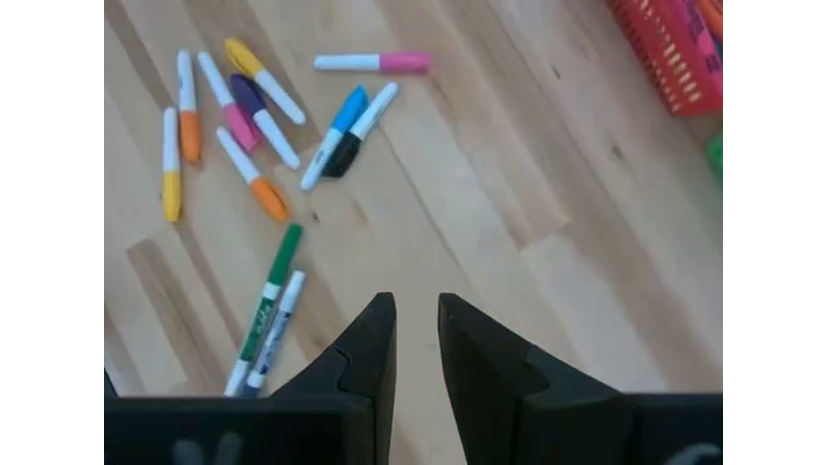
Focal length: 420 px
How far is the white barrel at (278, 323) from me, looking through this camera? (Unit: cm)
29.7
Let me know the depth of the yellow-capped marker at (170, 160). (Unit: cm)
30.0
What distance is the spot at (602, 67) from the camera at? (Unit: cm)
33.1
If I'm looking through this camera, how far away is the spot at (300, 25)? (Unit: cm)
32.3
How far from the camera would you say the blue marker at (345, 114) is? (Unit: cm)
30.9
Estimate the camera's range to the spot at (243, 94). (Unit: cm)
30.7
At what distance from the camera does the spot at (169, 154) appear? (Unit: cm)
30.1
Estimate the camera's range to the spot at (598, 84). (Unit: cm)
33.0
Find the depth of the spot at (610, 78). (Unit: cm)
33.1
